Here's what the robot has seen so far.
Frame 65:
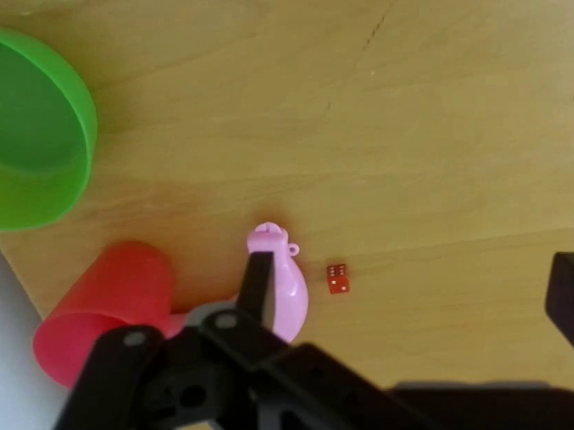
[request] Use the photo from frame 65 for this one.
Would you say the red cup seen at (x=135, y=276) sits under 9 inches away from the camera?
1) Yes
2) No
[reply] 2
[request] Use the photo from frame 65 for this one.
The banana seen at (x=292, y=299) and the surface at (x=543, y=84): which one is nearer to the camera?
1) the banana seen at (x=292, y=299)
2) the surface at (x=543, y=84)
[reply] 2
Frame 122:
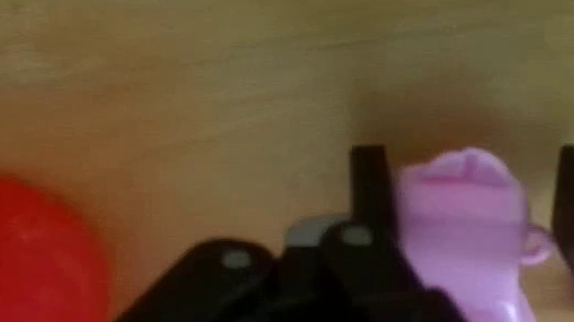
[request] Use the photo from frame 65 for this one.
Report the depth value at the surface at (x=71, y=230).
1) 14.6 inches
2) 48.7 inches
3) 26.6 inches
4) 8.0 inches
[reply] 1
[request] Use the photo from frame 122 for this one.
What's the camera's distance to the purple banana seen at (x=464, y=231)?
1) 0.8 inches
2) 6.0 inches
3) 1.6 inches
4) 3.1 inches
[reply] 2
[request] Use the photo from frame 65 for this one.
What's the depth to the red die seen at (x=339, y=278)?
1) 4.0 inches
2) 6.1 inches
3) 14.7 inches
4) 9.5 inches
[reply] 3
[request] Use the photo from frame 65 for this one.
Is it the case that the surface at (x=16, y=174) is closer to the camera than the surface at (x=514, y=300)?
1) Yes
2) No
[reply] 1
